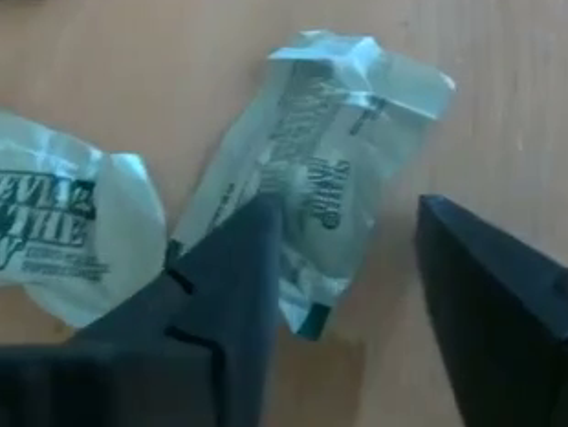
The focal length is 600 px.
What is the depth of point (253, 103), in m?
0.117
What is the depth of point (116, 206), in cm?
10.8
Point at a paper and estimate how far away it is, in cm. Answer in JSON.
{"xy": [327, 134], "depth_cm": 11.4}
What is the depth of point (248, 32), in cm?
12.0
